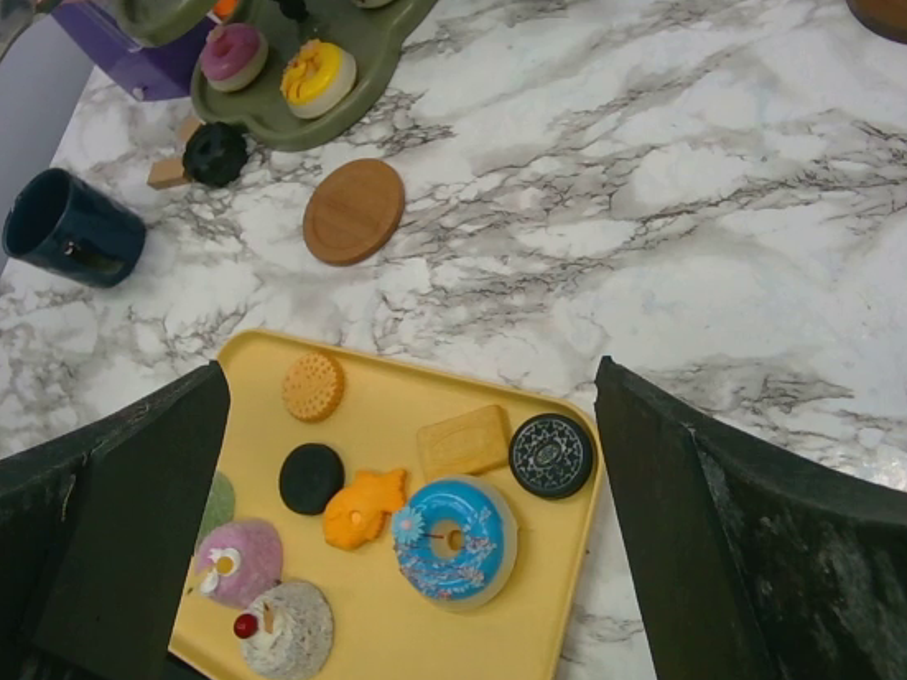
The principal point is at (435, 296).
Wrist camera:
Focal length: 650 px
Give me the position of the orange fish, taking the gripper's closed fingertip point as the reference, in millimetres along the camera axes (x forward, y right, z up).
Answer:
(241, -42, -112)
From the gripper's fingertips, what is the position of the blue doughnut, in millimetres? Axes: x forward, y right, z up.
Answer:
(187, 10, -124)
